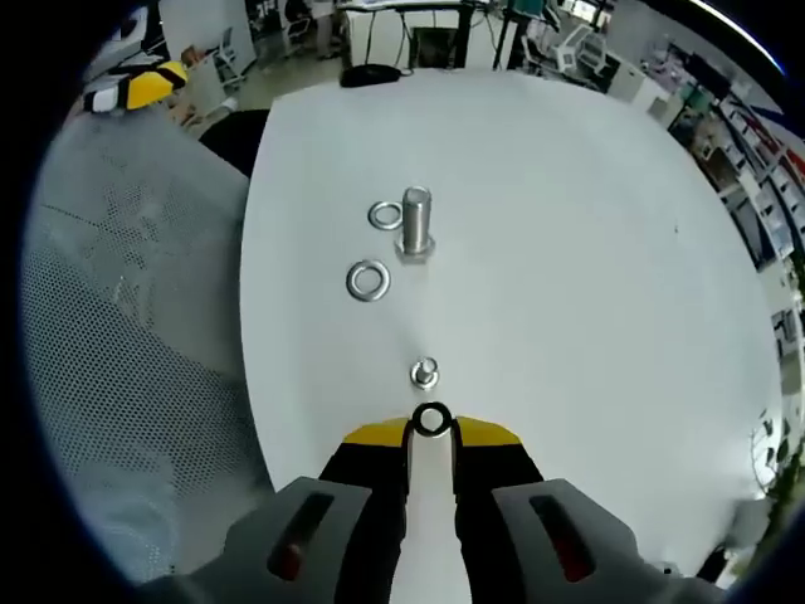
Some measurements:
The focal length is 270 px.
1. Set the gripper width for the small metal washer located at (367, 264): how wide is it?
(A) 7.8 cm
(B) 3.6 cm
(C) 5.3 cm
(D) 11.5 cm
B
